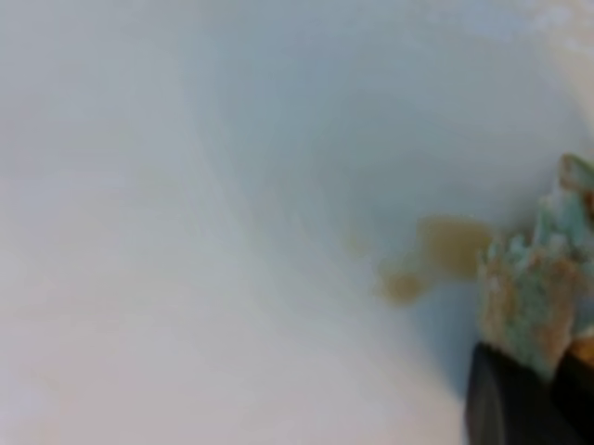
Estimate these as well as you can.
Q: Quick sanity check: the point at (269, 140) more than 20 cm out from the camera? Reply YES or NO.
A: NO
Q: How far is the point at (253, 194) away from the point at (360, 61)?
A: 3.5 cm
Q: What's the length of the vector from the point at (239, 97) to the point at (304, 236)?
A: 3.1 cm
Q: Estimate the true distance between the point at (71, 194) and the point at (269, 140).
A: 4.1 cm
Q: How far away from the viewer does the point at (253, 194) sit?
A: 11.6 cm
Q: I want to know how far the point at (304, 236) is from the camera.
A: 11.8 cm
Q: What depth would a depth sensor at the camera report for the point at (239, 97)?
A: 11.4 cm
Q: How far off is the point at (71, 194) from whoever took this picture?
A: 11.1 cm
